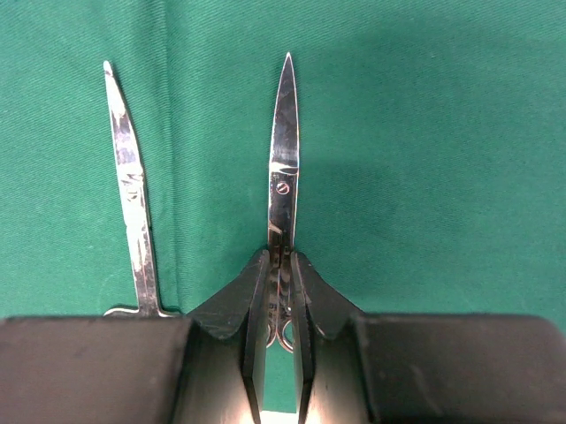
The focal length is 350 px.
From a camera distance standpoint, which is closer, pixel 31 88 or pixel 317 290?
pixel 317 290

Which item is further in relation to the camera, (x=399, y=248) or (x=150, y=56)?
(x=399, y=248)

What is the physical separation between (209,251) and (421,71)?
0.106 meters

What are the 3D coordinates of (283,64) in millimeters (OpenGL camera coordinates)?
(1, 49, -115)

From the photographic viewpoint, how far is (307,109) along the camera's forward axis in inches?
4.79

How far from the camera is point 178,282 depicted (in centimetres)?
15.7

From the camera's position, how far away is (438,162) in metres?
0.128

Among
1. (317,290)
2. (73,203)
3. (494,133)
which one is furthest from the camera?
(73,203)

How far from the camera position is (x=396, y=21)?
10.8cm

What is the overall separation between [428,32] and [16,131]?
0.494ft

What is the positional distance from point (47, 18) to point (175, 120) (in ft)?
0.166

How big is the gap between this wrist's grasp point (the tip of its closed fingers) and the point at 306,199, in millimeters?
30

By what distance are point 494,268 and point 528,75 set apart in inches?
3.04

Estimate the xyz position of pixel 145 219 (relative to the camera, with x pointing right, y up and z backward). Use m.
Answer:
(-0.056, -0.004, -0.143)

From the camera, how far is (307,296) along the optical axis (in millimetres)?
92

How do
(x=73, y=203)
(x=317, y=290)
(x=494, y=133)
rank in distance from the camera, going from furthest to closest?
(x=73, y=203) > (x=494, y=133) > (x=317, y=290)

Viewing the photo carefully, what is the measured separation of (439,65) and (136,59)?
0.331ft

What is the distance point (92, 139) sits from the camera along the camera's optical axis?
130mm

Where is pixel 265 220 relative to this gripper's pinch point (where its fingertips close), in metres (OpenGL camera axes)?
(-0.003, 0.015, 0.008)

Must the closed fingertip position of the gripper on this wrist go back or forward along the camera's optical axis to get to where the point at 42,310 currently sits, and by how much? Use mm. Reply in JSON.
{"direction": "forward", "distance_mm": 20}

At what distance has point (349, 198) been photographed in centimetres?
13.5

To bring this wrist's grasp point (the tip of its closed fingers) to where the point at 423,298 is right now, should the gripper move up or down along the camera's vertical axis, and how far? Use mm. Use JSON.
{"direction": "down", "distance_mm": 20}

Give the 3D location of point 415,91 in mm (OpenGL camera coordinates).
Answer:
(45, 40, -117)

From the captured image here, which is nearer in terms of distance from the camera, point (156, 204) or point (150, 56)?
point (150, 56)

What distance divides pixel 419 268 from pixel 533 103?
74 millimetres

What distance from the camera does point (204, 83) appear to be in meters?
0.119

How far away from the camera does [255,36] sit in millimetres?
112
